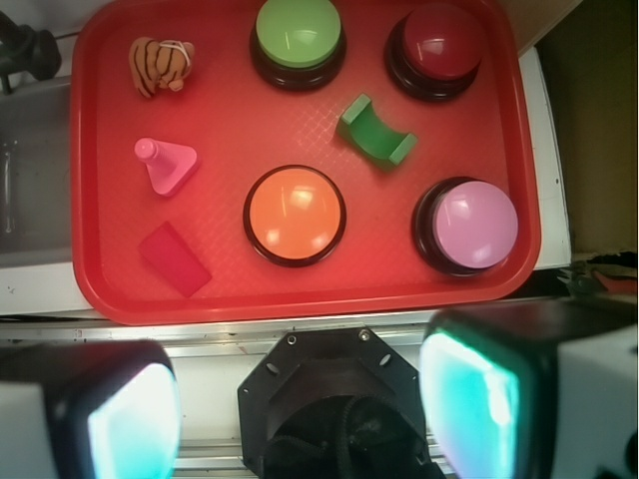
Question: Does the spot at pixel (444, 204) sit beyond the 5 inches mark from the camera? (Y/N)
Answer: Y

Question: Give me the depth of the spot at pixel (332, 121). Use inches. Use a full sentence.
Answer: From the lens, the spot at pixel (332, 121) is about 11.5 inches away.

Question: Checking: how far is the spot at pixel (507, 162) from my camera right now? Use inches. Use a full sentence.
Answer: Along the camera's viewing axis, the spot at pixel (507, 162) is 11.6 inches out.

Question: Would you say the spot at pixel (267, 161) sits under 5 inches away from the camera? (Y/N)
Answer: N

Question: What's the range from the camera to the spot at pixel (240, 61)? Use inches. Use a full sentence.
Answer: Measured from the camera, the spot at pixel (240, 61) is 11.6 inches away.

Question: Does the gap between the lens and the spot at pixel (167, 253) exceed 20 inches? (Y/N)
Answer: N

